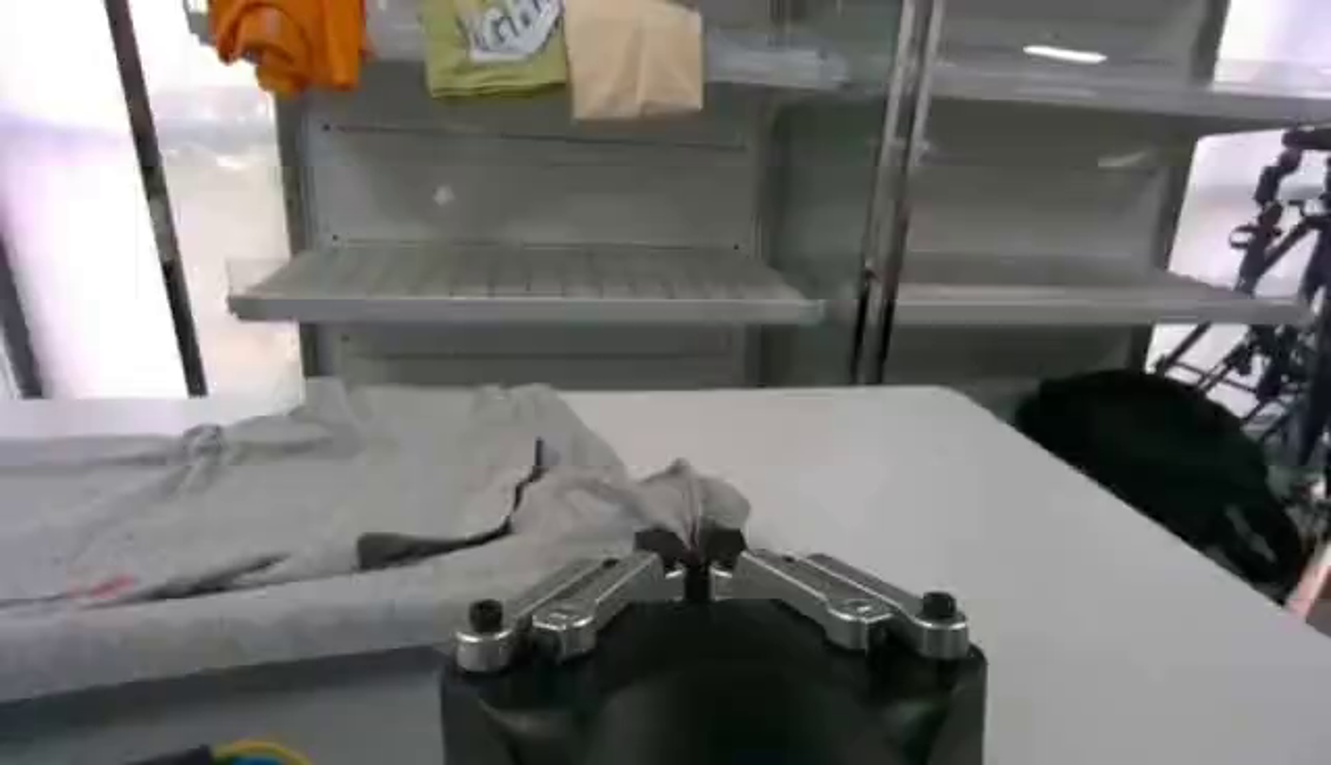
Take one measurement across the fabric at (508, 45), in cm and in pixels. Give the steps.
Actual size ≈ 18.0 cm
Edges: (426, 49), (561, 43)
Size in pixels = √((561 − 426)² + (49 − 43)²) = 135 px
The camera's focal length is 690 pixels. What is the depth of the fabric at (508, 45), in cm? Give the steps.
Distance = focal length × actual size / size in pixels = 690 × 18.0 / 135 = 92.0 cm
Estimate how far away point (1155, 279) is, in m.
1.518
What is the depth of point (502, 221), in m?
1.380
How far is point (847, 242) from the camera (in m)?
1.092
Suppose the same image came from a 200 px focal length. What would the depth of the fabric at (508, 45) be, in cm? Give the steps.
Distance = focal length × actual size / size in pixels = 200 × 18.0 / 135 = 26.7 cm
